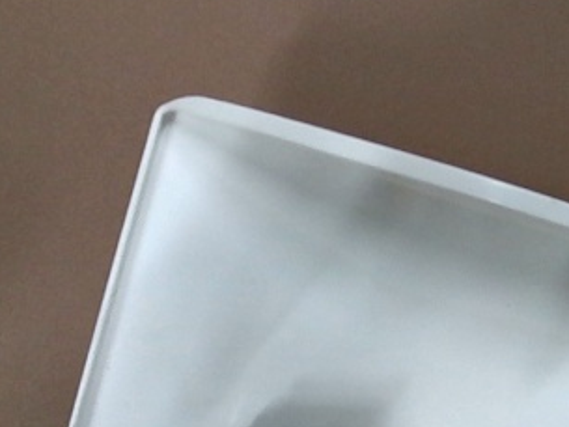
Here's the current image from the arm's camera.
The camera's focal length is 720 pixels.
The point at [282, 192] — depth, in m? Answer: ~0.213 metres
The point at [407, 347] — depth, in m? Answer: ~0.220 metres
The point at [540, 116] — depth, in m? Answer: ~0.284 metres
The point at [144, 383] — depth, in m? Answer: ~0.220 metres
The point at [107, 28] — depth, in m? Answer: ~0.268 metres
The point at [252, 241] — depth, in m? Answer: ~0.216 metres
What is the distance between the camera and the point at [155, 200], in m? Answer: ~0.210 metres
